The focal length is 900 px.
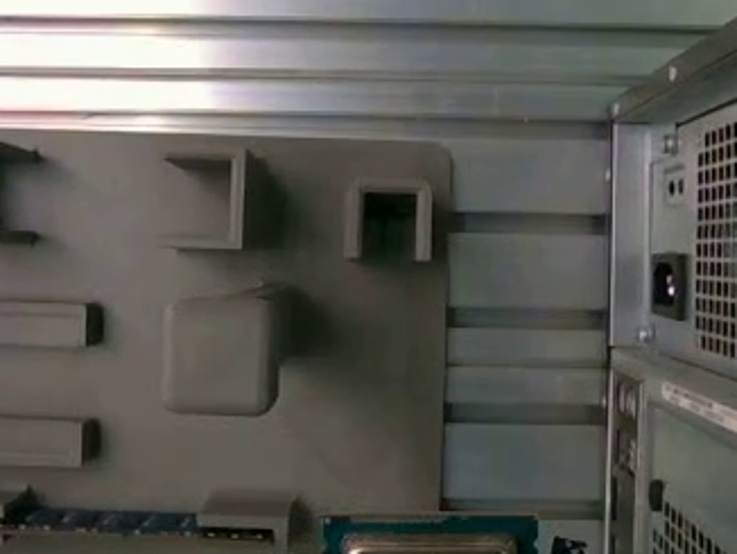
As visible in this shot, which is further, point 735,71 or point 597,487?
point 597,487

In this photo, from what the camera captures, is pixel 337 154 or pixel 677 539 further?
pixel 337 154

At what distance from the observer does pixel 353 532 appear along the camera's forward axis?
0.158 m

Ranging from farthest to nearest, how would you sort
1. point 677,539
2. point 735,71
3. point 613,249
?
point 613,249
point 677,539
point 735,71

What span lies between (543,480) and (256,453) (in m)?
0.120

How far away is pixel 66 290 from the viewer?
1.218 feet

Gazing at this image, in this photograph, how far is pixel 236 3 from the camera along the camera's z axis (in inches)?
14.80

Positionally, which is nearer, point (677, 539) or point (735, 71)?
point (735, 71)

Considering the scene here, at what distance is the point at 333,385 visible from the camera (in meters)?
0.371

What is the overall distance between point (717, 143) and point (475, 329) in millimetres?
130

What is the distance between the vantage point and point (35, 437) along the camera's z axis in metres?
0.363

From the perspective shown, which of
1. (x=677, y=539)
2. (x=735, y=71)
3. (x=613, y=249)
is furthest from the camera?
(x=613, y=249)

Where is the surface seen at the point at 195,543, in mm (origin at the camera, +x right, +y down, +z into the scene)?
(-71, 109, 372)

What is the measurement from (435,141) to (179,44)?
0.116 meters

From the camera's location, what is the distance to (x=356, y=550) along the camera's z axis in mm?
157

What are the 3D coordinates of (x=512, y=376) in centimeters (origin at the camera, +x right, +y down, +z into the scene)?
(6.0, 4.1, 37.7)

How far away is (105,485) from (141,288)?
0.083 m

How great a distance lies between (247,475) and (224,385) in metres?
0.152

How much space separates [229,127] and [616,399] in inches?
7.64

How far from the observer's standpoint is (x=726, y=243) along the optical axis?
11.06 inches

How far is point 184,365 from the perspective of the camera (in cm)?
23.1

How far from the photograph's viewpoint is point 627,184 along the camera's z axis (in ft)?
1.193

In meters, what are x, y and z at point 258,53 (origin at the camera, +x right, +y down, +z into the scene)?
(-0.046, -0.095, 0.376)
